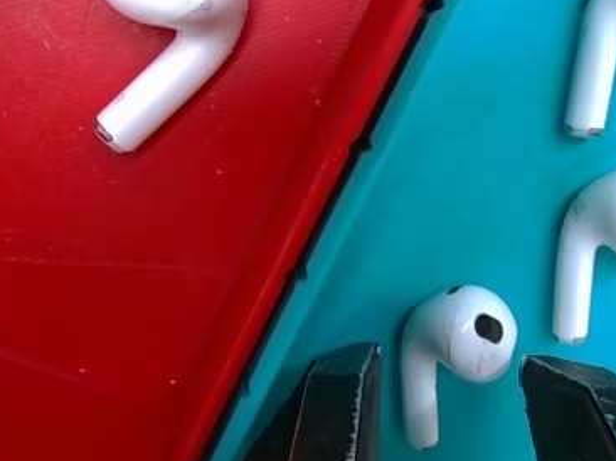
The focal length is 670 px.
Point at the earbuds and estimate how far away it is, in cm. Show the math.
Position in the image: (445, 352)
Endpoints: (403, 399), (500, 299)
Apparent span = √((500 − 403)² + (399 − 299)²) = 139 px
Actual span ≈ 2.2 cm
Distance from the camera = focal length × actual span ÷ apparent span = 670 × 2.2 ÷ 139 = 10.6 cm
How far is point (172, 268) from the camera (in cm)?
9.8
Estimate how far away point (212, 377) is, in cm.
8.6
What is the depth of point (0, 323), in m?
0.095
